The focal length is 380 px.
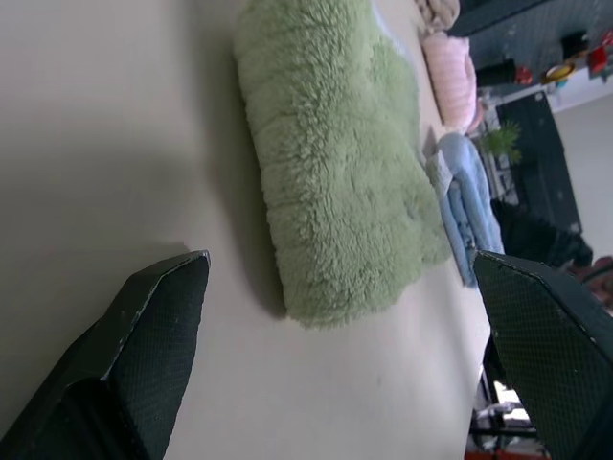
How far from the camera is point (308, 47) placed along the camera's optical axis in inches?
4.08

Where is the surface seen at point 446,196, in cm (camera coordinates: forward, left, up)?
(39.9, -15.0, 3.7)

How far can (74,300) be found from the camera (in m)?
0.069

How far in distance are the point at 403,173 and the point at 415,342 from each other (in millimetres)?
122

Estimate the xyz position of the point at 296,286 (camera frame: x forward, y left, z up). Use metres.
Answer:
(0.114, 0.003, -0.016)

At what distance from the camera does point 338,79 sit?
111 mm

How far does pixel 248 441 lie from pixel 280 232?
57 mm

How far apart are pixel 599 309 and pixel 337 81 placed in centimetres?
8.5

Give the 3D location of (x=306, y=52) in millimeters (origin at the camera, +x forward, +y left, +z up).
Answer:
(104, -1, 50)

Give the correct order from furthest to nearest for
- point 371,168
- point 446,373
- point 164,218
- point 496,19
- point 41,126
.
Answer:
point 496,19
point 446,373
point 371,168
point 164,218
point 41,126

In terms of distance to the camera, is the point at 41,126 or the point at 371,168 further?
the point at 371,168

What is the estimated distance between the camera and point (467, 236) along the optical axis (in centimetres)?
41.9

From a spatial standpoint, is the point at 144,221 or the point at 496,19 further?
the point at 496,19

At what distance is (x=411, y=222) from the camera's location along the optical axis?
0.580 ft

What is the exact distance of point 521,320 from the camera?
78mm

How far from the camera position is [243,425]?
3.87 inches

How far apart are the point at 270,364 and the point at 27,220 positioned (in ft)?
0.241

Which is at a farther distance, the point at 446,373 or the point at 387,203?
the point at 446,373

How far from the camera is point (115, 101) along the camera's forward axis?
0.281 ft

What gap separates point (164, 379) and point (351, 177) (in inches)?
3.17

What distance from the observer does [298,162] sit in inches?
4.13

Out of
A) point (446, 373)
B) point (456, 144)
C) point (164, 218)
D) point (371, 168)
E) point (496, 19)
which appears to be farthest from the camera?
point (496, 19)

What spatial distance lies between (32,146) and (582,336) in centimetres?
10.2
